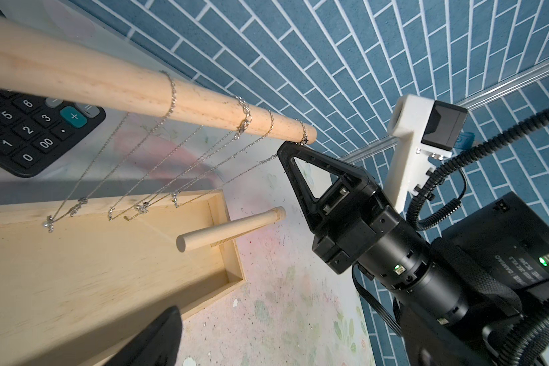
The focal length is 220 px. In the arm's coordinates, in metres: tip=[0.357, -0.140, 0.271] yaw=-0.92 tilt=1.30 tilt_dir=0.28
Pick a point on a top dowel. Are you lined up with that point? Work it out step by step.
Top dowel: pixel (30, 63)
Going straight down, the gripper lands at: (81, 339)
Offset right in the picture ≈ -0.103 m
Offset up in the picture ≈ 0.047 m
Picture right, in the arm's axes = (cos(yaw), sin(yaw)) = (cos(-0.92), sin(-0.92)) = (0.606, -0.796)
Picture up, in the arm's axes = (-sin(yaw), cos(yaw)) = (0.796, 0.606)
Move = offset right × picture right + offset up × picture up = -0.103 × (0.606, -0.796) + 0.047 × (0.796, 0.606) = (-0.025, 0.110) m
New position = tip + move = (0.357, -0.140) + (-0.025, 0.110) = (0.332, -0.030) m
Distance to move = √((-0.025)² + 0.110²) = 0.113 m
Lined up (within 0.02 m)? 0.113 ≥ 0.02, so no
